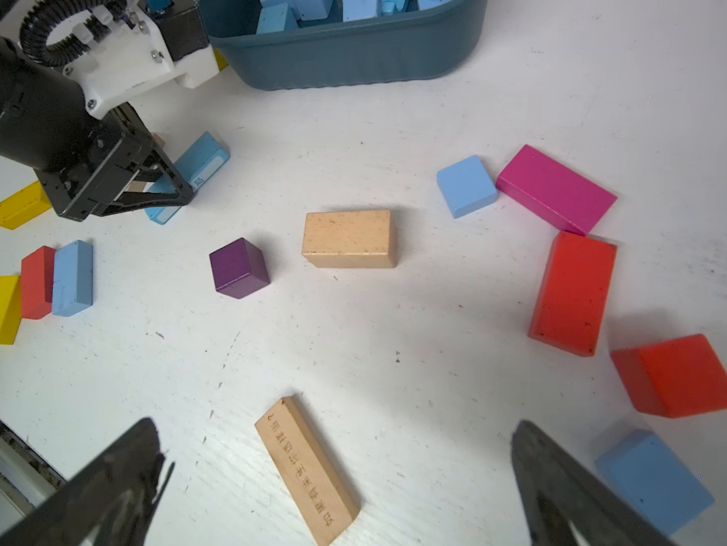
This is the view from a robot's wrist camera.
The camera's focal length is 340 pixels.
Q1. Would the light-blue cube at column 641, row 469 take up less of the picture if it were relocated to the light-blue brick at column 73, row 290's position?
A1. yes

Q2. If objects are stored in an array ordered by image column, with index 0 at the left, which gets index 0: the pink wooden brick at column 565, row 199 or the light-blue brick at column 73, row 290?
A2. the light-blue brick

Q3. From the camera's viewpoint, should the red brick at column 675, row 378 be moved left or right to close the sideways gap to the pink wooden brick at column 565, row 199?
A3. left

Q4. Filling the blank in 'the red brick at column 675, row 378 is to the ___ of the light-blue brick at column 73, row 290', which word makes it false, left or right?
A4. left

Q5. If the camera moved only as far as the light-blue brick at column 73, row 290 is away, would it still fall short of the red brick at column 675, row 378?
A5. no

